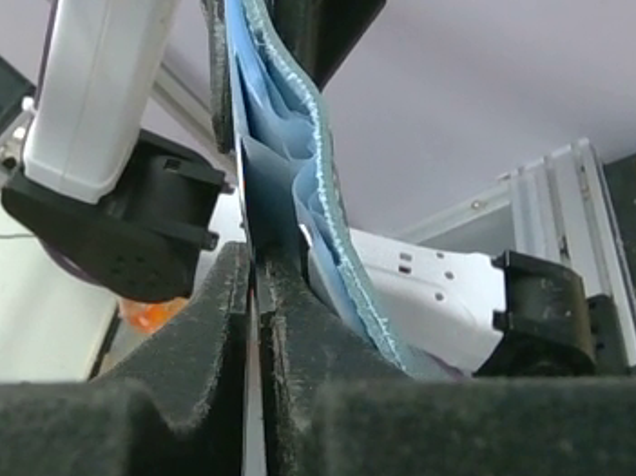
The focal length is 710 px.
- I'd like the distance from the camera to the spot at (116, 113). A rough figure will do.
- 37cm
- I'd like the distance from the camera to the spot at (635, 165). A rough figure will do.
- 69cm
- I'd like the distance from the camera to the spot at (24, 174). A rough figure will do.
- 41cm
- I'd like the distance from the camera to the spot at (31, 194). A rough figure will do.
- 40cm
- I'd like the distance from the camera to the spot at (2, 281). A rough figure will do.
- 283cm
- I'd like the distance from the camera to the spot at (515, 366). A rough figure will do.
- 48cm
